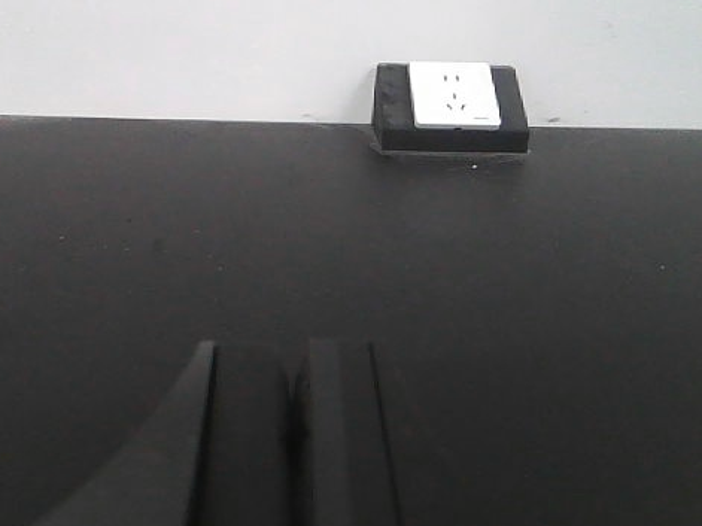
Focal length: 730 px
What depth does the camera see the spot at (644,316) at in centimetres? Tell me briefly. Answer: The spot at (644,316) sits about 48.7 centimetres away.
What depth does the camera see the spot at (269,404) at in centimetres? Tell me briefly. Answer: The spot at (269,404) sits about 10.1 centimetres away.
What depth does the camera see the spot at (248,215) at in centimetres? Tell me briefly. Answer: The spot at (248,215) sits about 58.3 centimetres away.
What depth does the camera see the spot at (453,237) at in centimetres? Tell me briefly. Answer: The spot at (453,237) sits about 57.2 centimetres away.
What depth does the camera see the spot at (24,282) at in centimetres? Tell me briefly. Answer: The spot at (24,282) sits about 47.2 centimetres away.
What depth does the camera see the spot at (207,276) at in centimetres? Tell me briefly. Answer: The spot at (207,276) sits about 49.3 centimetres away.
